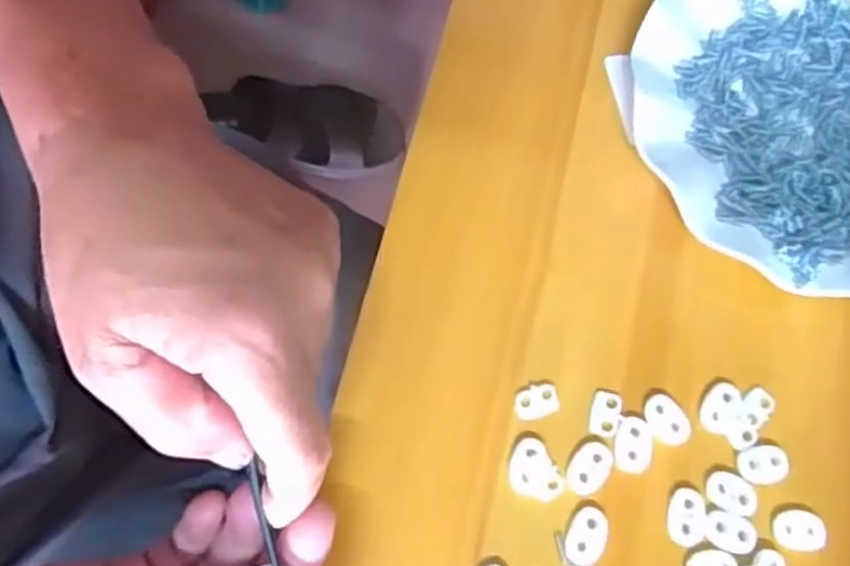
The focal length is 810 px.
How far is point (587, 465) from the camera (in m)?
0.34
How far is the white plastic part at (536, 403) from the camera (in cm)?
34.8
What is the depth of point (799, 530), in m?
0.34
